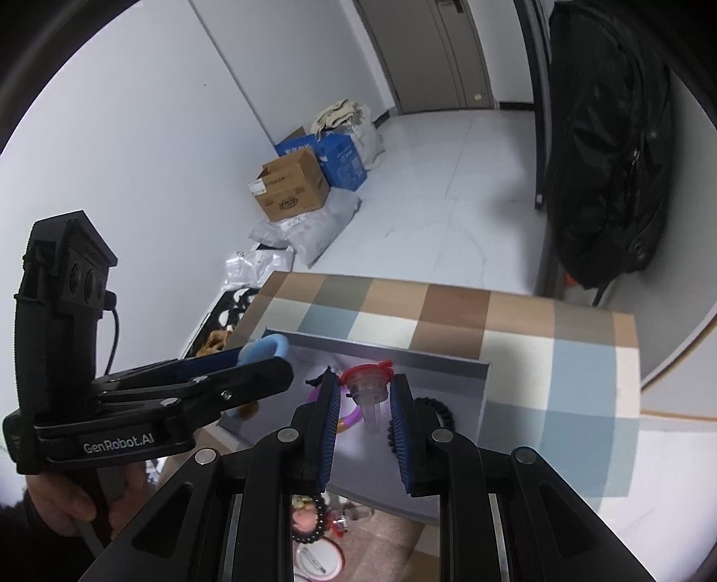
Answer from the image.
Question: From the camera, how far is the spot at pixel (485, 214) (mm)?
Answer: approximately 927mm

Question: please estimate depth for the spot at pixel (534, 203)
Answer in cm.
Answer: approximately 87.7cm

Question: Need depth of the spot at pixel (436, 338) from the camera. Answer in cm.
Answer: approximately 24.1cm

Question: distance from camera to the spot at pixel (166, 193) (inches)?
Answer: approximately 29.4in

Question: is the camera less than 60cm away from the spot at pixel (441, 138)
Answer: no

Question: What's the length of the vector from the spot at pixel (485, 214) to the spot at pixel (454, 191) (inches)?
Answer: approximately 8.4in

